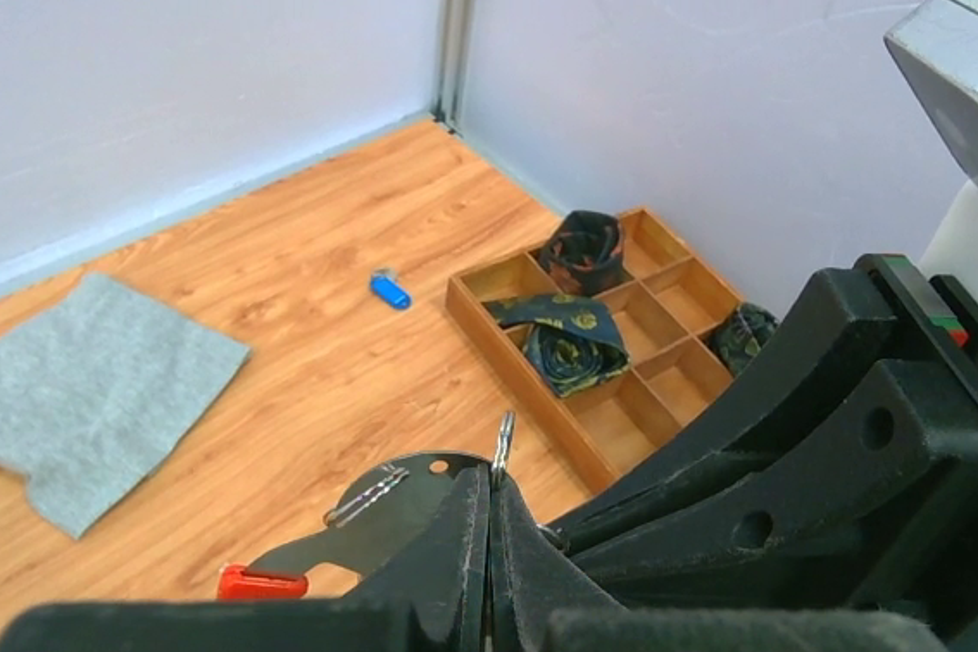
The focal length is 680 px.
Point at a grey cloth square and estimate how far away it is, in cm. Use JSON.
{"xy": [80, 401], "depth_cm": 54.6}
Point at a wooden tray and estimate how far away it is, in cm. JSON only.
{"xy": [609, 426], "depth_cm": 63.2}
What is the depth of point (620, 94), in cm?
72.2
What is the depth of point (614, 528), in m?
0.17
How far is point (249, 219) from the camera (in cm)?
72.0
